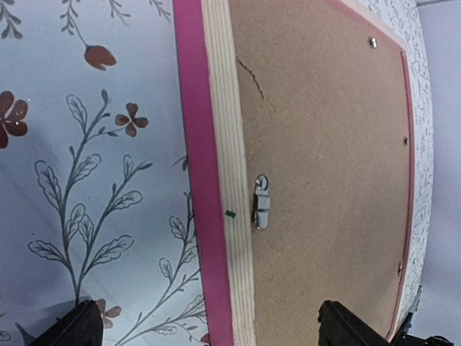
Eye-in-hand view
Centering the claw on the metal clip @ 263,200 means moving it 2.4 cm to the right and 2.1 cm up.
The approach depth from the fingertips to the metal clip @ 263,200 is about 4.9 cm.
